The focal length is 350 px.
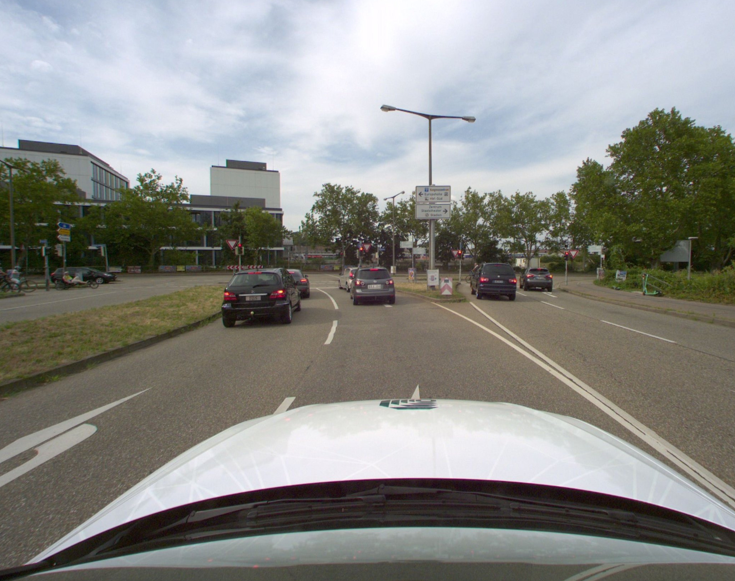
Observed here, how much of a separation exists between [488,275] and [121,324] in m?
13.0

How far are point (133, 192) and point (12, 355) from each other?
4636cm

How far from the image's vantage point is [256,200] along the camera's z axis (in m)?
71.3

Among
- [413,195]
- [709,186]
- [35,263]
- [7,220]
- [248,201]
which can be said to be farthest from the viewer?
[248,201]

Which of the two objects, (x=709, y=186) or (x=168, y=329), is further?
(x=709, y=186)

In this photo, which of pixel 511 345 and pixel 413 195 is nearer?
pixel 511 345

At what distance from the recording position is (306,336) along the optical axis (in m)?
8.31

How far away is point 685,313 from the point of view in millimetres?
10350

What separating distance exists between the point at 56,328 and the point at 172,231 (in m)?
40.9

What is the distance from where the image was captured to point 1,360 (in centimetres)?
614

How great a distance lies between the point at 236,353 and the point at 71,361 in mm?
2454

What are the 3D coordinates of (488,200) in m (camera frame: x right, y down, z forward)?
(21.73, -15.82, 59.04)

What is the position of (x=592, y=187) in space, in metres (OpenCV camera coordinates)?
(28.80, -12.94, 40.72)

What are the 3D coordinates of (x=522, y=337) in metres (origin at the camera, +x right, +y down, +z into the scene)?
(3.40, 1.02, 7.33)

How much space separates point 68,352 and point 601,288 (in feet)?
86.8

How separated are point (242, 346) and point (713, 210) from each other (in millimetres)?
51466

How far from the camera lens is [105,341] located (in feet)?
25.3

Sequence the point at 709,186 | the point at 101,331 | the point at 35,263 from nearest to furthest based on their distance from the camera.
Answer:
the point at 101,331
the point at 709,186
the point at 35,263

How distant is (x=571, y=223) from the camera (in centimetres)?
6195

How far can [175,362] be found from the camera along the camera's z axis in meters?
6.54

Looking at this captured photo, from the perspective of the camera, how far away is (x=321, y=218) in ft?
165

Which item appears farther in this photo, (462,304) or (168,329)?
(462,304)

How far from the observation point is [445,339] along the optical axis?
7.41m
